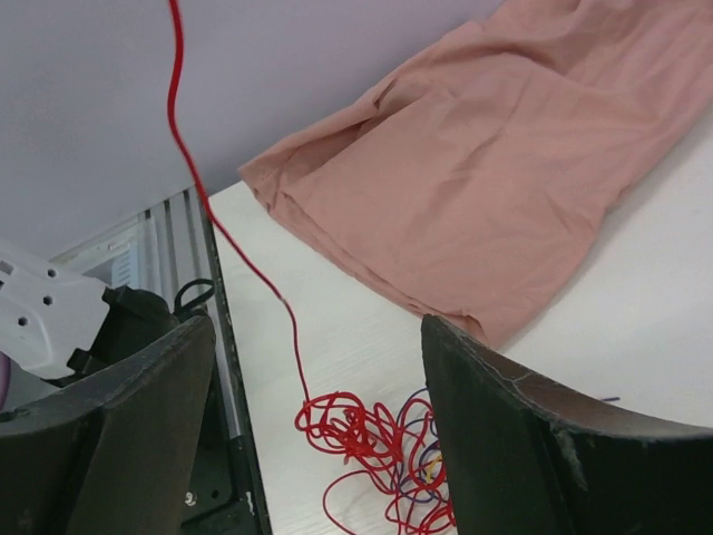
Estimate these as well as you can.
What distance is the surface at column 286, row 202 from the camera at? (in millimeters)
I'd say 537 millimeters.
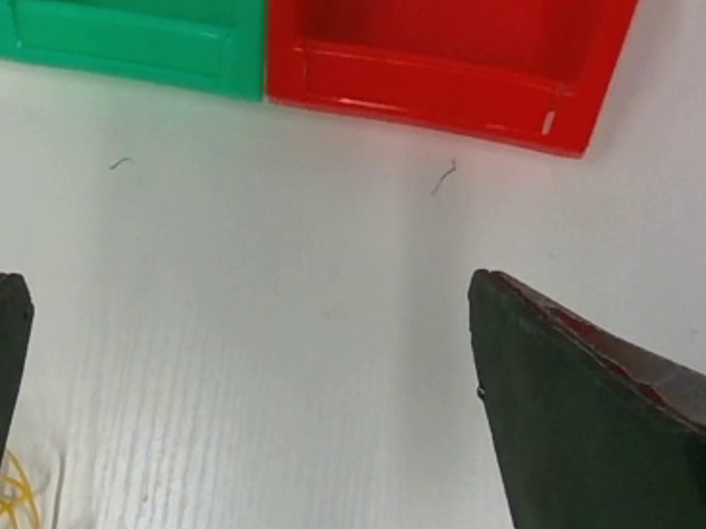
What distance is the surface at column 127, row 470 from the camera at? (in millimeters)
I'd say 325 millimeters.
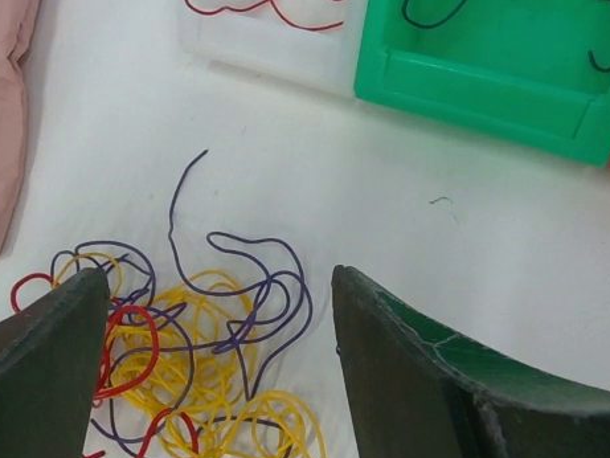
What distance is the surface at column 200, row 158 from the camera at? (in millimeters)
I'd say 347 millimeters.
